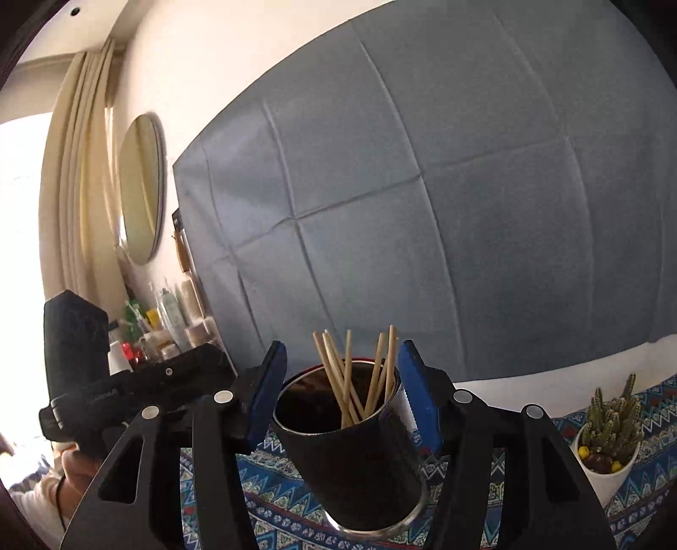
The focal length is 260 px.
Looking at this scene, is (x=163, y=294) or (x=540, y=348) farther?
(x=163, y=294)

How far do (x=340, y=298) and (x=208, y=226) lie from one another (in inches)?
14.21

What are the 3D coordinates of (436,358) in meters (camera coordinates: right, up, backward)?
(0.146, -0.113, -0.357)

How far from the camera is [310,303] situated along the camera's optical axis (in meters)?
0.442

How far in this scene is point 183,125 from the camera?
0.511 meters

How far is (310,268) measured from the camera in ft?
1.378

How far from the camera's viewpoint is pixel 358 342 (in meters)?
0.417

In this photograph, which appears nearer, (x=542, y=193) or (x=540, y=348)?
(x=542, y=193)

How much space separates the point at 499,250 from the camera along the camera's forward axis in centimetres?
27.5

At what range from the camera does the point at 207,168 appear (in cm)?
49.4

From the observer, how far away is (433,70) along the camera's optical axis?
0.242 m

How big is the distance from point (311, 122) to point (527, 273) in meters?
0.373

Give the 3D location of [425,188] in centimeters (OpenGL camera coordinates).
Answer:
(11.0, 11.7, -30.1)

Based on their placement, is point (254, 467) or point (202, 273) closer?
point (254, 467)

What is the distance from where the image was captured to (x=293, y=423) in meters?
0.207

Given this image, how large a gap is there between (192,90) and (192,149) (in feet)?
0.593

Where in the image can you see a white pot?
[609,440]

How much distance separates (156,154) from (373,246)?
0.715 metres
